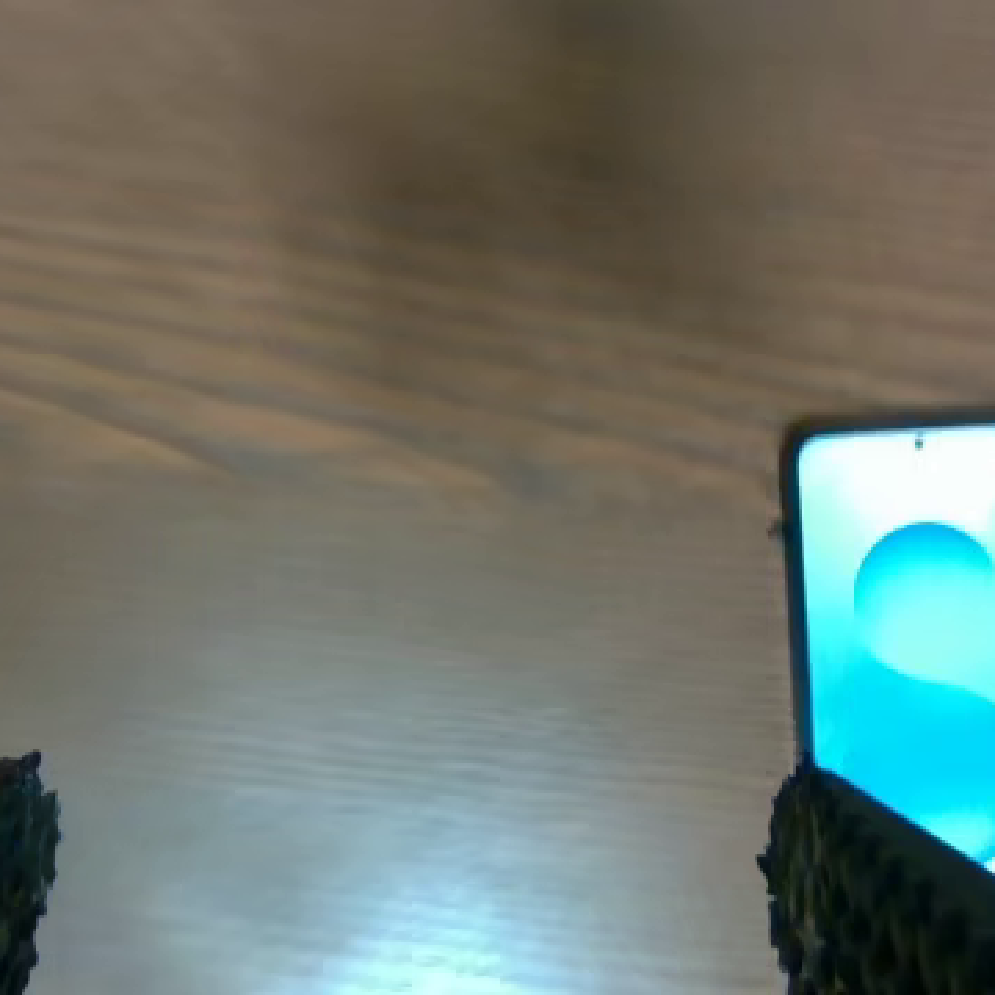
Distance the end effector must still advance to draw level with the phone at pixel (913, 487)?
6.4 in
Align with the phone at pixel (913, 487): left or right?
Right
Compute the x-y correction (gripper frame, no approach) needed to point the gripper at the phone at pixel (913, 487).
Right 5.6 in, down 1.5 in
